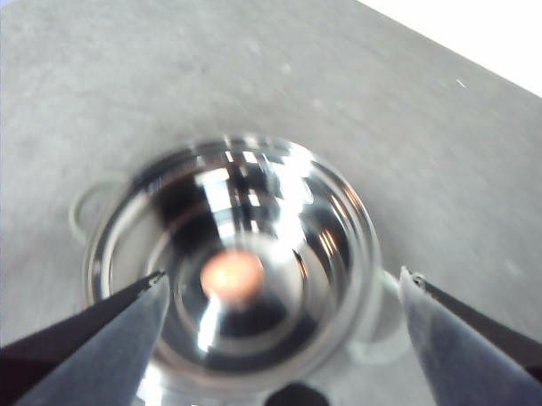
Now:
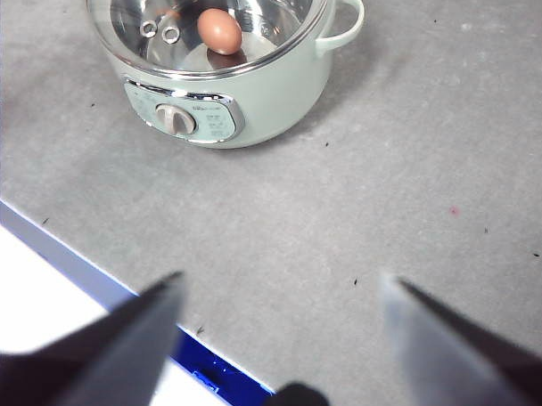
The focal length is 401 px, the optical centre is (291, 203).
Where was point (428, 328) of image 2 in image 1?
on the gripper
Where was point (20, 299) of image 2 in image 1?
out of view
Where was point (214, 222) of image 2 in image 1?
out of view
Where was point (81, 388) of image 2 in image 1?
on the gripper
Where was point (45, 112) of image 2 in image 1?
[19, 314]
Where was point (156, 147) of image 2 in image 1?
hidden
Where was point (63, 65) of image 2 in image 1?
[51, 249]
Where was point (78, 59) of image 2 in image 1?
[70, 242]
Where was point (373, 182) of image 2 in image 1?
out of view
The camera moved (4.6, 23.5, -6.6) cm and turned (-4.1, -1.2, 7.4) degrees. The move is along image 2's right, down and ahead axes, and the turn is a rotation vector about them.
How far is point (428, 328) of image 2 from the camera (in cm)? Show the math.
In image 1: it moves with the camera, so can't triangulate
Depth by eye ~ 9.9 cm
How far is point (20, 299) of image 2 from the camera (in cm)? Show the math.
In image 1: out of view, so can't triangulate
Depth by eye ~ 41.1 cm
